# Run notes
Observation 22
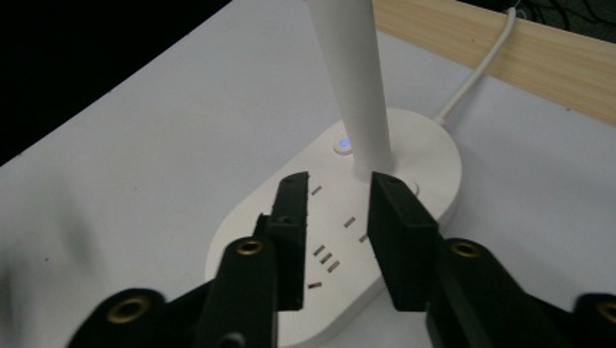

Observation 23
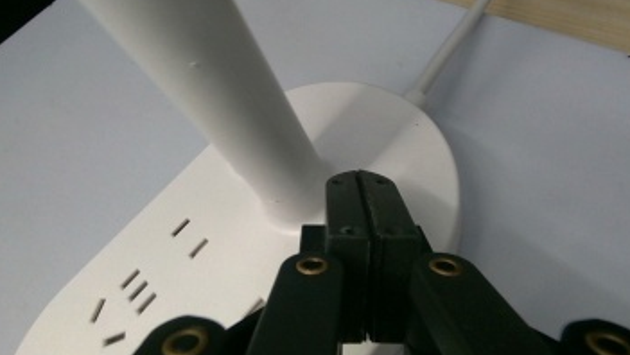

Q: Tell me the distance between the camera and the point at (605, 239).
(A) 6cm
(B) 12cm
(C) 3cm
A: (B) 12cm
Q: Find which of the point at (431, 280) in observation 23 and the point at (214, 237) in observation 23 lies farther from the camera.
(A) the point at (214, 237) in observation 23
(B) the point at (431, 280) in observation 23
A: (A) the point at (214, 237) in observation 23
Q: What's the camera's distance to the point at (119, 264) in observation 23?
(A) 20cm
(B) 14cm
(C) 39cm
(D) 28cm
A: (B) 14cm
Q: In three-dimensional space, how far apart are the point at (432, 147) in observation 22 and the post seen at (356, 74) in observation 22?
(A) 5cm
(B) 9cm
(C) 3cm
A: (B) 9cm
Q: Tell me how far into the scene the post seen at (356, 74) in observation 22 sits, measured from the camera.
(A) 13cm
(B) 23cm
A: (A) 13cm
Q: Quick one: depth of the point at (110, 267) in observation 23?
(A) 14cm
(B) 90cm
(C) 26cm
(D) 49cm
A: (A) 14cm
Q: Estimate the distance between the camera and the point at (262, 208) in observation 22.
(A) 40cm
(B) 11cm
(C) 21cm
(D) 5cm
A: (C) 21cm
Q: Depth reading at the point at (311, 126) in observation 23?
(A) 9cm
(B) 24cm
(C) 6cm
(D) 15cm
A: (D) 15cm
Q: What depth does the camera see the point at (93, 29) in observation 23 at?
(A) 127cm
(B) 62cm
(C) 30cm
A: (C) 30cm
